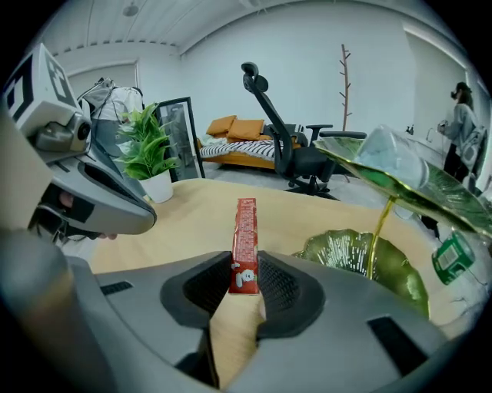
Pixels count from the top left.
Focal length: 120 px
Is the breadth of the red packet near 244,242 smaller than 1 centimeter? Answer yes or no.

No.

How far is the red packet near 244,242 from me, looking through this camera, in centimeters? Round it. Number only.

12

